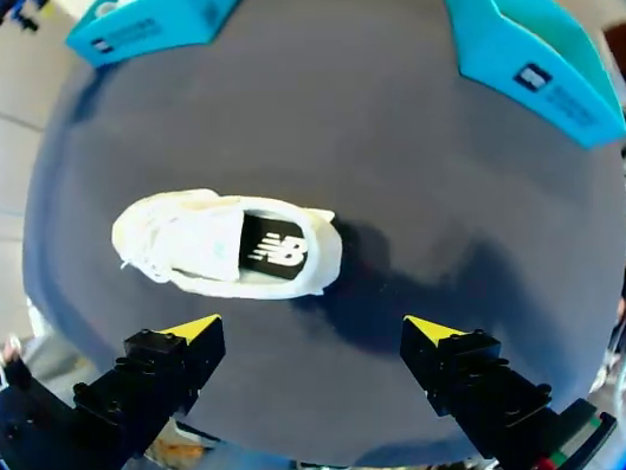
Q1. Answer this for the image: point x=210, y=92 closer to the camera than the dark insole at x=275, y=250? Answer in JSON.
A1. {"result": false}

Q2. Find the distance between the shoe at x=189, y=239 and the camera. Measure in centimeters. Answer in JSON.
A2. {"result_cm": 19.3}

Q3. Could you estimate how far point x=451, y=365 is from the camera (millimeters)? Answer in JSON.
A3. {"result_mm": 66}

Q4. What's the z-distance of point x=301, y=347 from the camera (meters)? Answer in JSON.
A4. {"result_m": 0.282}

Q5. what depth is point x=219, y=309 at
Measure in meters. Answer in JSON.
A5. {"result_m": 0.290}

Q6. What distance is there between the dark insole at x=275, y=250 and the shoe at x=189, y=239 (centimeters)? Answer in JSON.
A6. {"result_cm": 8.5}

